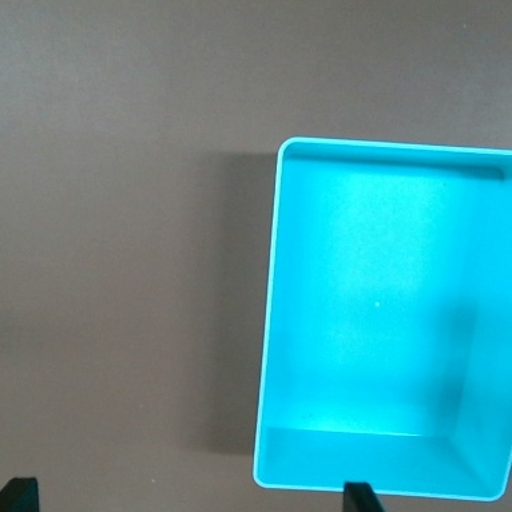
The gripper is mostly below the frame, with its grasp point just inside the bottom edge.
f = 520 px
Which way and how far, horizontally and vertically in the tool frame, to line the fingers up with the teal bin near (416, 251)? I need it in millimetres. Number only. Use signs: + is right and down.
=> [205, -70]
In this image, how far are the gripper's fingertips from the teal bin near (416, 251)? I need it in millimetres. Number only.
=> 434
